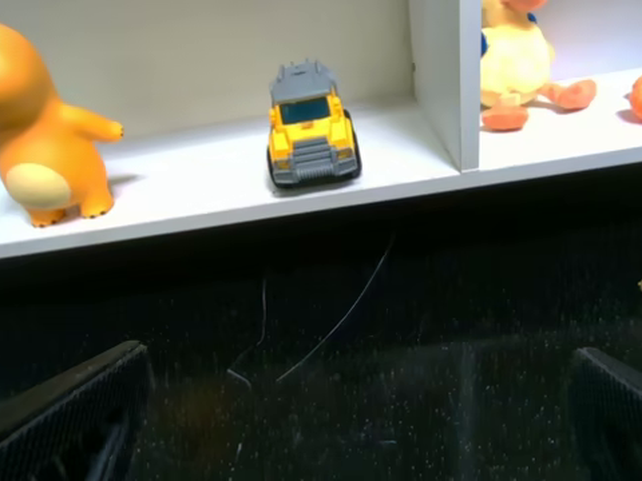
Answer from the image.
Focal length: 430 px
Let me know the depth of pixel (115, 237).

The camera sees pixel (115, 237) at a depth of 31.3 cm.

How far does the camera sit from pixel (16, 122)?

Pixel (16, 122) is at a depth of 29.4 cm.

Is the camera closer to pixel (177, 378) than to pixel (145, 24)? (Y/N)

Y

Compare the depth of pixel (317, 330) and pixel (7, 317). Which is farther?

Given pixel (317, 330) and pixel (7, 317), the farther one from the lens is pixel (7, 317).

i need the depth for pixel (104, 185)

The range from the camera to pixel (104, 185) is 33.5 cm.

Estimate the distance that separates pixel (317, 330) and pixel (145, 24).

Between pixel (317, 330) and pixel (145, 24), the distance is 33.0 cm.

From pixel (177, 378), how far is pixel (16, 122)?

The segment joining pixel (177, 378) and pixel (16, 122) has a length of 20.5 cm.

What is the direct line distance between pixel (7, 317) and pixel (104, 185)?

The distance separating pixel (7, 317) and pixel (104, 185) is roughly 18.8 cm.

